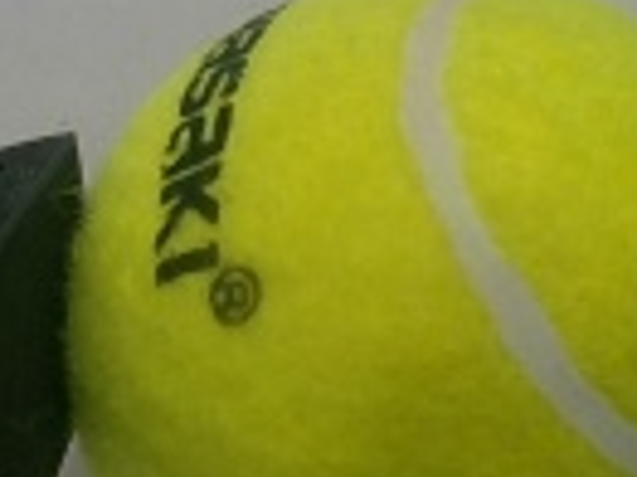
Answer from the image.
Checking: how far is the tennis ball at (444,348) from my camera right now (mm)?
60 millimetres
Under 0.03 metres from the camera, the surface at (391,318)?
no
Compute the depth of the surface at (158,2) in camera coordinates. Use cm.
14.3 centimetres
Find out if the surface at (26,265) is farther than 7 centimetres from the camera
yes
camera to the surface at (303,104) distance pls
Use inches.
2.7 inches
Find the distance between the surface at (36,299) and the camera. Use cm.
9.0 centimetres
